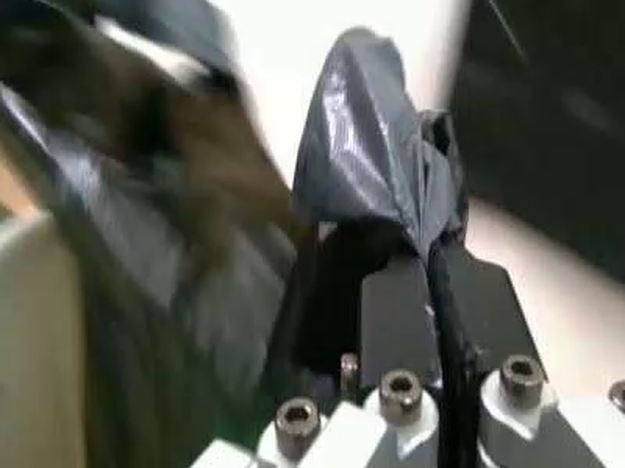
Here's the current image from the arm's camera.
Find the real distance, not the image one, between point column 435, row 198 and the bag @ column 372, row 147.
20 millimetres
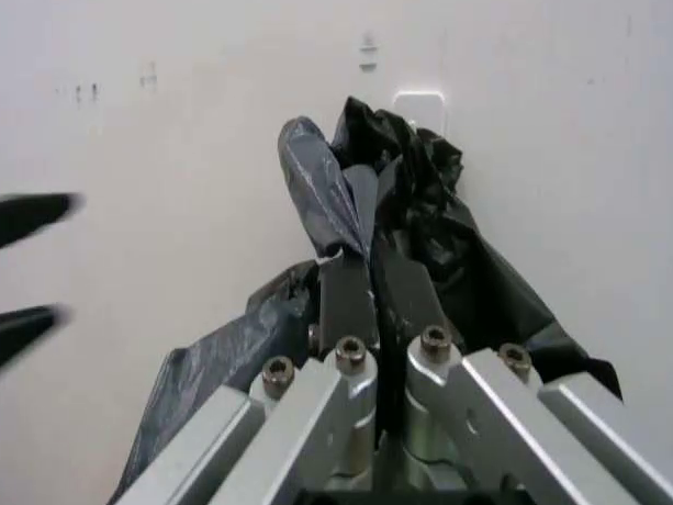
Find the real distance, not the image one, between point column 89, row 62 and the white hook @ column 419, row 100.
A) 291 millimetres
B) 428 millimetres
B) 428 millimetres
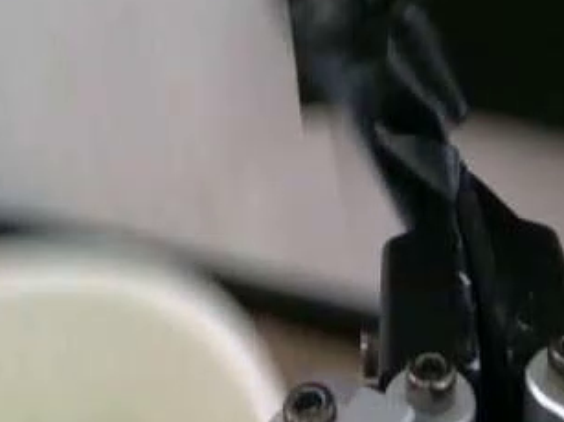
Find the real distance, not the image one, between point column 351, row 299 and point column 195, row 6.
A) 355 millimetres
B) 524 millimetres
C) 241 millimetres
C) 241 millimetres
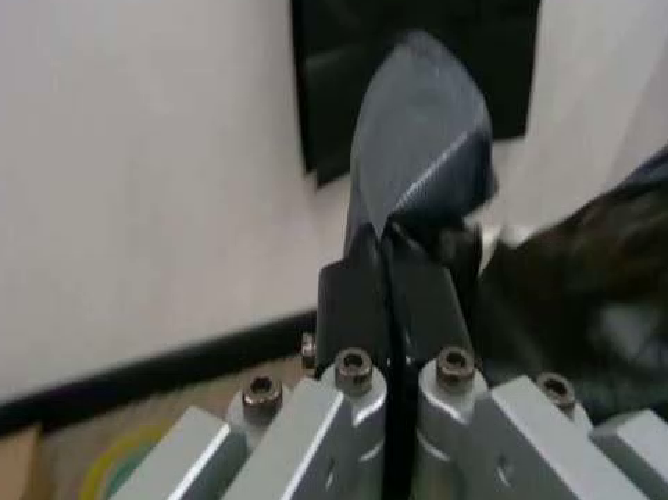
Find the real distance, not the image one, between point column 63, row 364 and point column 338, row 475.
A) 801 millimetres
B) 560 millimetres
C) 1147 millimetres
B) 560 millimetres
